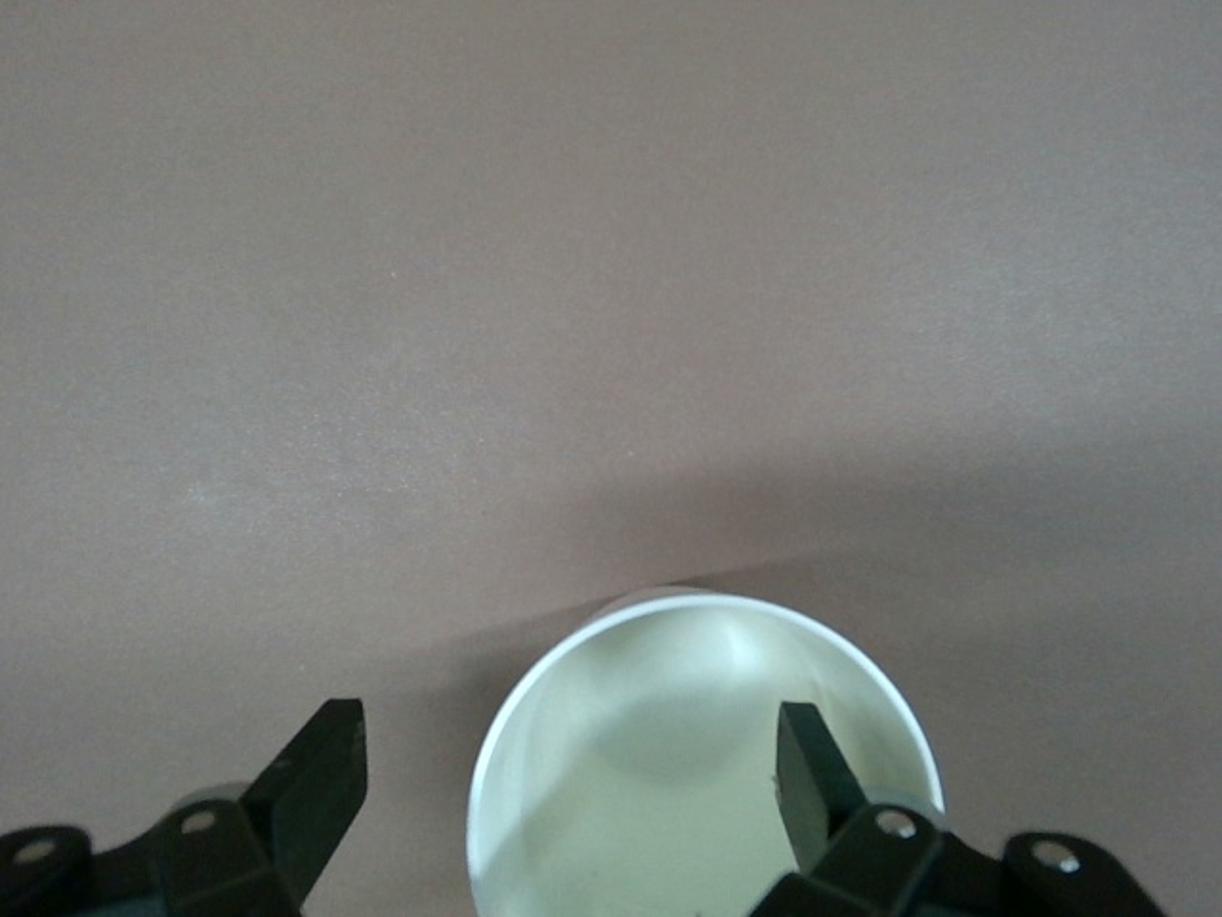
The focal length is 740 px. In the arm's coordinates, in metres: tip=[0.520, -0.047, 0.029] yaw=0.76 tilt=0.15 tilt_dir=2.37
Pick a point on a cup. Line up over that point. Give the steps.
Cup: pixel (625, 791)
Going straight down, the gripper lands at: (577, 714)
Error right in the image ≈ 0.012 m
Error up in the image ≈ -0.020 m
Image right, in the arm's axes = (cos(yaw), sin(yaw)) = (cos(0.76), sin(0.76)) = (0.725, 0.689)
Image up, in the arm's axes = (-sin(yaw), cos(yaw)) = (-0.689, 0.725)
Move = error right · image right + error up · image up = 0.012 · (0.725, 0.689) + (-0.020) · (-0.689, 0.725) = (0.022, -0.006) m
Target = tip + move = (0.520, -0.047) + (0.022, -0.006) = (0.542, -0.053) m
Length of the move = √(0.022² + (-0.006)²) = 0.023 m
Already lined up (within 0.02 m)? 0.023 ≥ 0.02, so no
